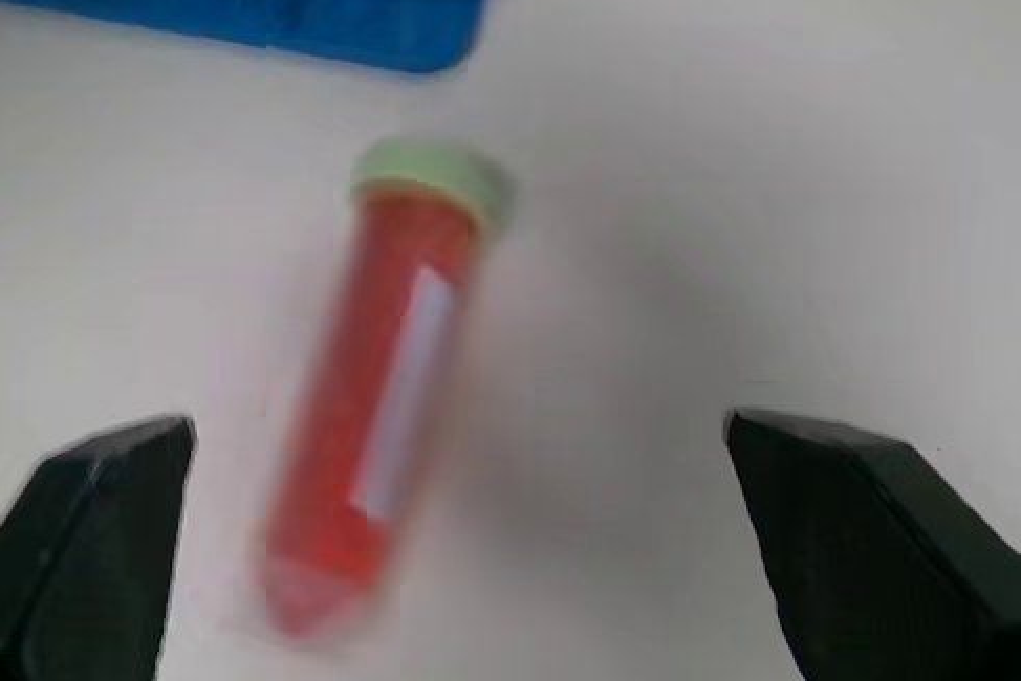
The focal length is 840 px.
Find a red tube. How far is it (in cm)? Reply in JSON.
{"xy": [363, 411], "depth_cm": 17.7}
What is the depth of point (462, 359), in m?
0.204
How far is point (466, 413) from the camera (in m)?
0.200
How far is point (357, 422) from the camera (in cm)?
17.6
